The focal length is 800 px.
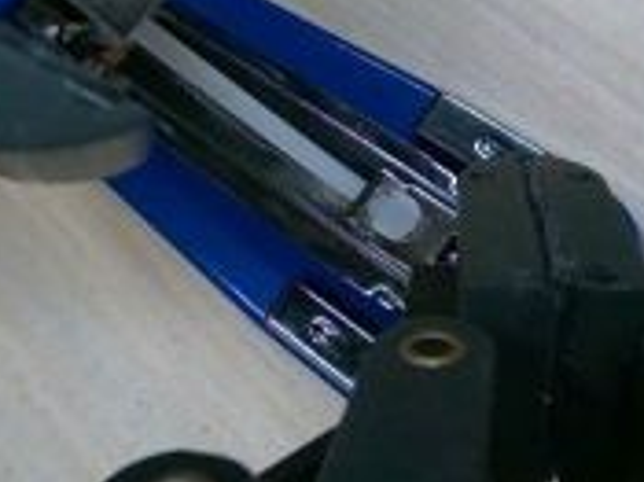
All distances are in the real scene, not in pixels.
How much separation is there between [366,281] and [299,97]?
41mm

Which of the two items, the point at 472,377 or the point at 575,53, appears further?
the point at 575,53

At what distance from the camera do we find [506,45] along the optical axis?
0.164 metres

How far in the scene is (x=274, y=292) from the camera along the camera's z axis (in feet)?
0.496

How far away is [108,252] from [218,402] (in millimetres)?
42

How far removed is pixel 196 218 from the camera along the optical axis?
0.526 feet

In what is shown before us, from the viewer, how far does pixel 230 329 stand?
163 mm

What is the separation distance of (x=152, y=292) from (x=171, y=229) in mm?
16

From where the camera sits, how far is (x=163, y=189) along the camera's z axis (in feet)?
0.538

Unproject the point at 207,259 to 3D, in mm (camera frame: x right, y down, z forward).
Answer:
(-21, 3, 158)

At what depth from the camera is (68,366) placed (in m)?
0.172

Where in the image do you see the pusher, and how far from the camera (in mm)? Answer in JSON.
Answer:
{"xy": [388, 218], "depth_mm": 139}

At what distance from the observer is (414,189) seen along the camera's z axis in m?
0.141

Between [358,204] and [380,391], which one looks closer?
[380,391]

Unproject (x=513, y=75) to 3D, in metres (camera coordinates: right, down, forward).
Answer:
(0.040, -0.035, 0.162)

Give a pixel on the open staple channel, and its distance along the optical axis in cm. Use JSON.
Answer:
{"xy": [248, 126], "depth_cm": 15.2}

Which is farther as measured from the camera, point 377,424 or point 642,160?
point 642,160

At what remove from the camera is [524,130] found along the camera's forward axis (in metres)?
0.158

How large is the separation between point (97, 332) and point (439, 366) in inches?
4.71
